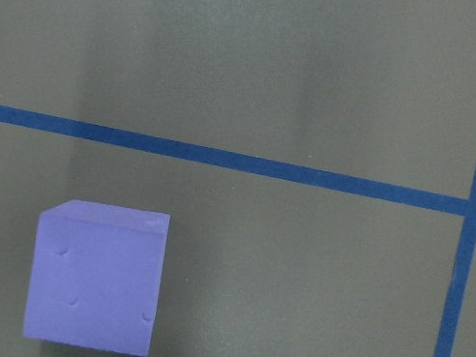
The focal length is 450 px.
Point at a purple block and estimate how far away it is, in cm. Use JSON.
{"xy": [94, 288], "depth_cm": 21.4}
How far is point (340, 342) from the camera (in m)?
0.271
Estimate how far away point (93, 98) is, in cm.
27.2
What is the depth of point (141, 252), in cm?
21.3
